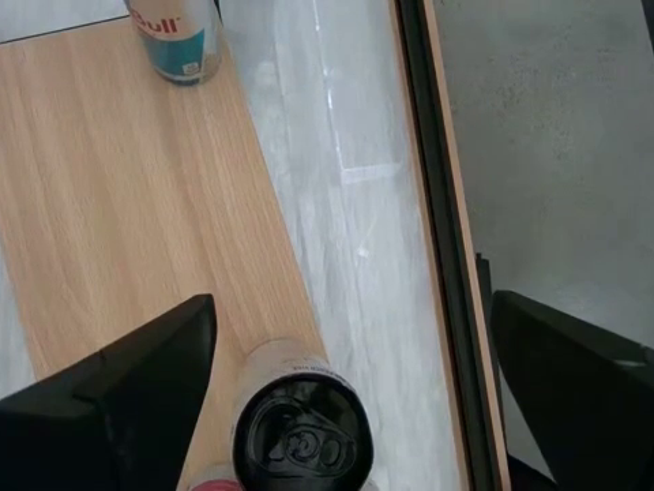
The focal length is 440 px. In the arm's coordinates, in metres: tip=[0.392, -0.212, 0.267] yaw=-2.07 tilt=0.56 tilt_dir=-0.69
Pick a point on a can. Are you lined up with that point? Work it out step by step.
Can: pixel (177, 22)
Going straight down, the gripper lands at: (285, 328)
Gap right in the image ≈ -0.072 m
Gap up in the image ≈ 0.172 m
Image right, in the arm's axes = (cos(yaw), sin(yaw)) = (cos(-2.07), sin(-2.07)) = (-0.479, -0.878)
Image up, in the arm's axes = (-sin(yaw), cos(yaw)) = (0.878, -0.479)
Move = gap right * image right + gap up * image up = -0.072 * (-0.479, -0.878) + 0.172 * (0.878, -0.479) = (0.186, -0.019) m
Target = tip + move = (0.392, -0.212) + (0.186, -0.019) = (0.578, -0.231) m
Length of the move = sqrt(0.186^2 + (-0.019)^2) = 0.187 m
Lined up (within 0.02 m)? 0.187 >= 0.02, so no
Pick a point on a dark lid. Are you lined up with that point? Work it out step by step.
Dark lid: pixel (301, 438)
Going straight down, the gripper lands at: (285, 328)
Gap right in the image ≈ -0.005 m, ignoring height (the point only appears right of the landing spot because of the viewpoint)
Gap up in the image ≈ -0.041 m
Image right, in the arm's axes = (cos(yaw), sin(yaw)) = (cos(-2.07), sin(-2.07)) = (-0.479, -0.878)
Image up, in the arm's axes = (-sin(yaw), cos(yaw)) = (0.878, -0.479)
Move = gap right * image right + gap up * image up = -0.005 * (-0.479, -0.878) + (-0.041) * (0.878, -0.479) = (-0.034, 0.024) m
Target = tip + move = (0.392, -0.212) + (-0.034, 0.024) = (0.358, -0.188) m
Length of the move = sqrt((-0.034)^2 + 0.024^2) = 0.042 m
Lined up (within 0.02 m)? 0.042 >= 0.02, so no
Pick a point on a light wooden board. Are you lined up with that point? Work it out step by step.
Light wooden board: pixel (138, 217)
Going straight down, the gripper lands at: (285, 328)
Gap right in the image ≈ -0.109 m
Gap up in the image ≈ 0.078 m
Image right, in the arm's axes = (cos(yaw), sin(yaw)) = (cos(-2.07), sin(-2.07)) = (-0.479, -0.878)
Image up, in the arm's axes = (-sin(yaw), cos(yaw)) = (0.878, -0.479)
Move = gap right * image right + gap up * image up = -0.109 * (-0.479, -0.878) + 0.078 * (0.878, -0.479) = (0.121, 0.058) m
Target = tip + move = (0.392, -0.212) + (0.121, 0.058) = (0.513, -0.154) m
Length of the move = sqrt(0.121^2 + 0.058^2) = 0.134 m
Lined up (within 0.02 m)? 0.134 >= 0.02, so no
